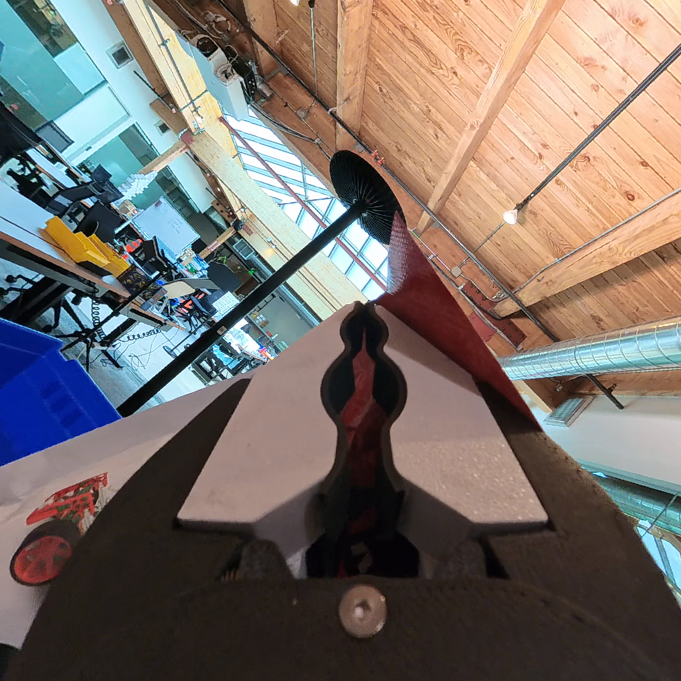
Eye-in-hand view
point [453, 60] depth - 104 inches
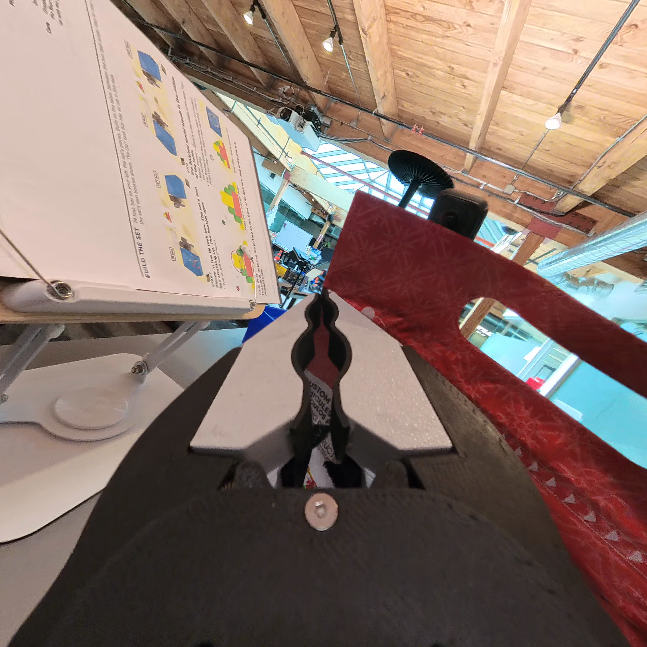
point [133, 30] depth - 11 inches
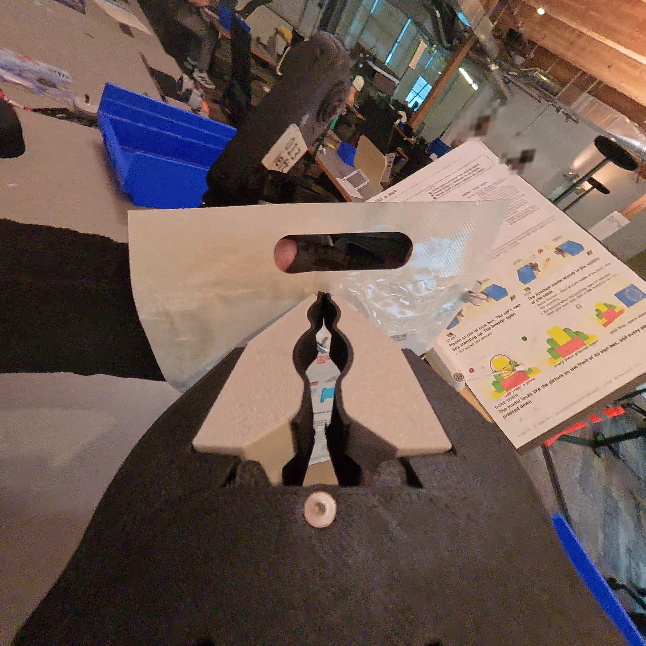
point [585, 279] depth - 15 inches
